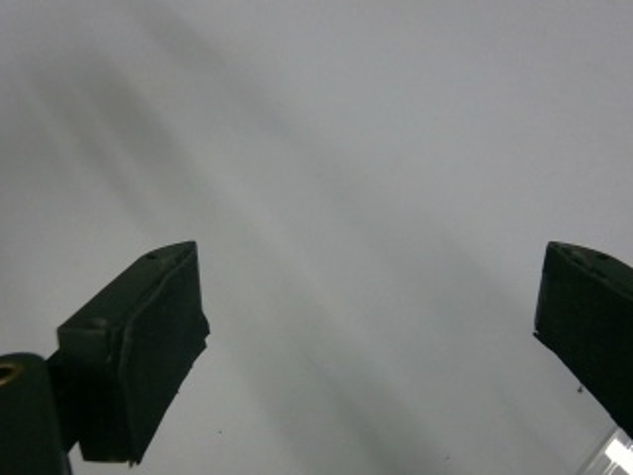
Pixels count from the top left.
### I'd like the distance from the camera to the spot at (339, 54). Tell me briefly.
The camera is separated from the spot at (339, 54) by 10.7 inches.

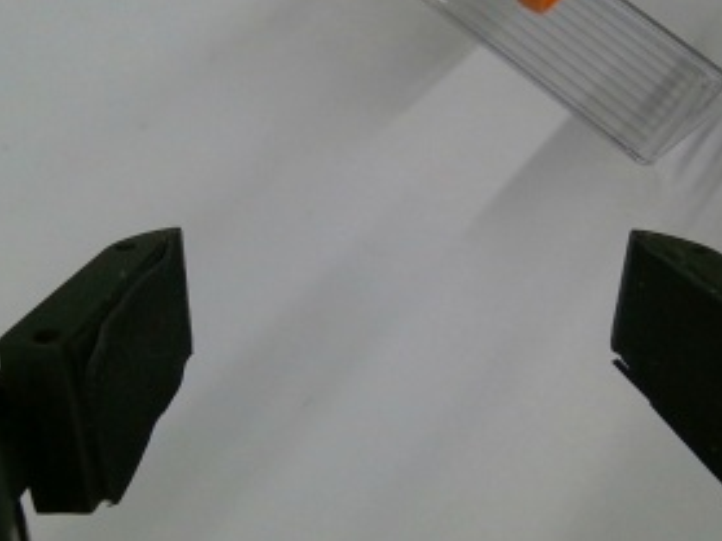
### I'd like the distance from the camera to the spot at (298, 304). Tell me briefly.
The camera is separated from the spot at (298, 304) by 10.3 inches.

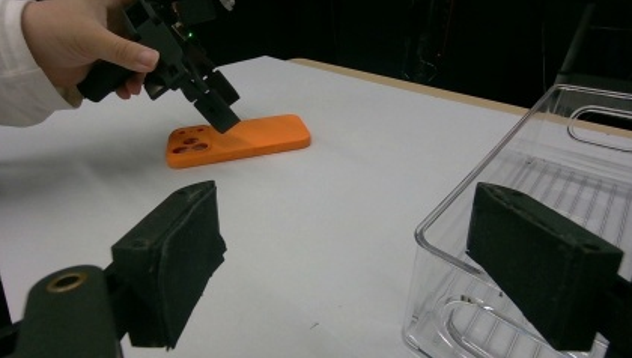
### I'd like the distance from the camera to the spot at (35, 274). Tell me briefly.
The camera is separated from the spot at (35, 274) by 8.6 inches.

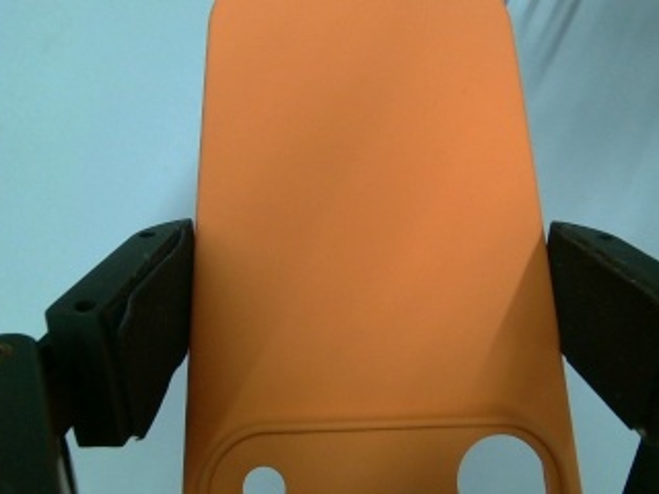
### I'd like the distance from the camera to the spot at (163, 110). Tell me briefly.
The camera is separated from the spot at (163, 110) by 9.6 inches.

